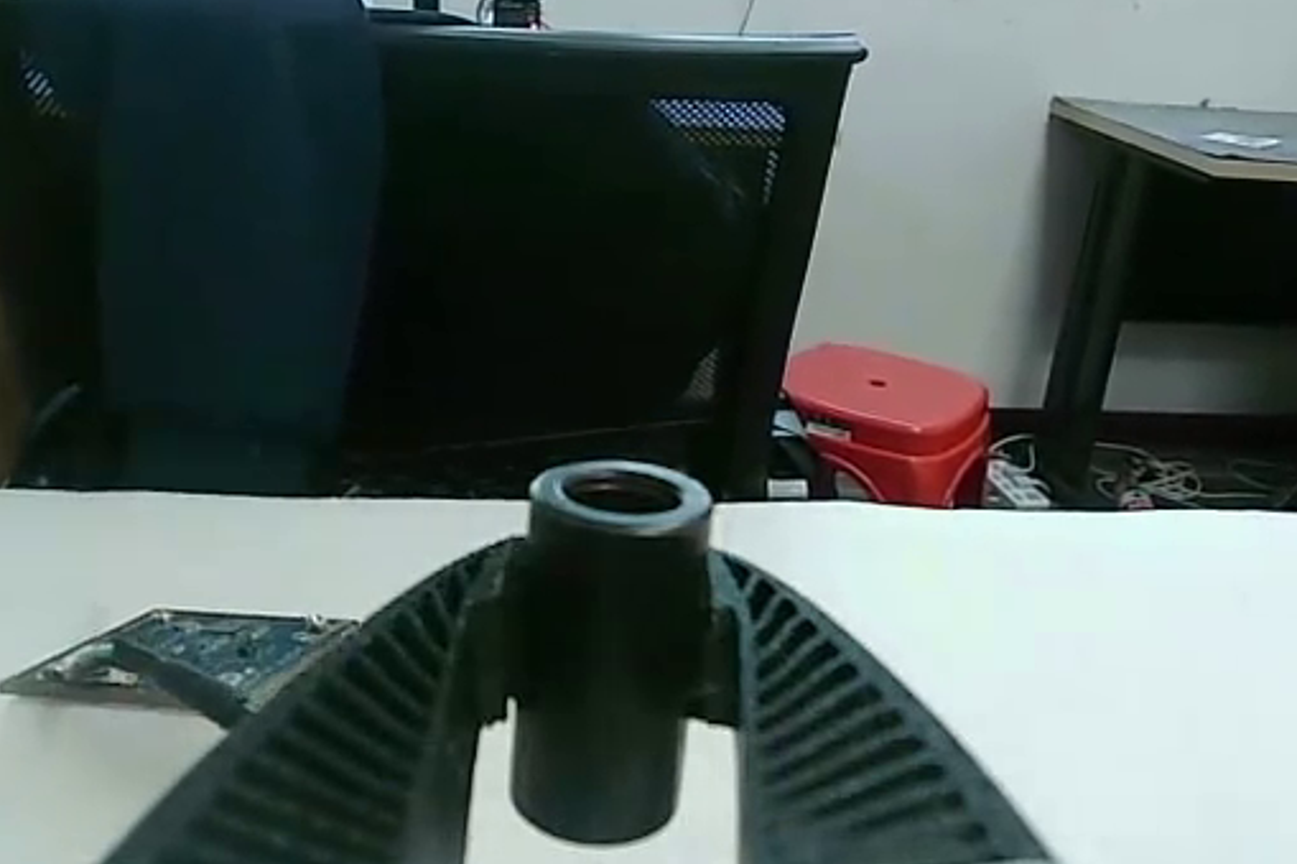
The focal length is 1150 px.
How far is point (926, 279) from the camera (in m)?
2.64
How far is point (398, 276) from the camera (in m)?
0.70
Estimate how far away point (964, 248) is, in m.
2.61
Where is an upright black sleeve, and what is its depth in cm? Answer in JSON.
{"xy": [610, 671], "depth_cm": 12.6}
